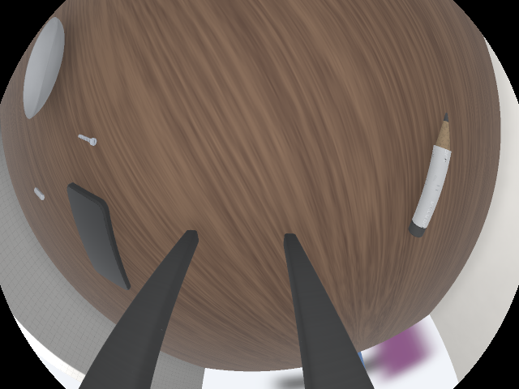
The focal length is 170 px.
[request] Across and up/down, how far is the bolt from where the TCP is pointing in inches? Format: JSON Positive means right and up.
[reply] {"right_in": -4.3, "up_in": 2.9}
[request] What is the distance between the camera and the bolt in inches? Format: JSON
[reply] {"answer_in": 3.1}
[request] Does reaching the phone mean moving the hand left or right? Format: JSON
[reply] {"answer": "left"}
[request] State whether the marker appears left or right of the gripper. Format: JSON
[reply] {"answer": "right"}
[request] With depth held fixed, what translation aligns the gripper with point (258, 59) in inches? Format: JSON Count right and up as positive.
[reply] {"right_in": 0.5, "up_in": 4.1}
[request] What two moves in the plane perpendicular to the gripper's axis would put the TCP in line with point (197, 300) in inches? Format: JSON Count right and up as positive.
[reply] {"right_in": -2.2, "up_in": -4.0}
[request] How much farther forward along the approach axis is point (258, 59) than the fingertips in inches? Format: JSON
[reply] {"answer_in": 0.2}
[request] Relative to the TCP, is point (115, 112) off to the right? Format: JSON
[reply] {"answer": false}
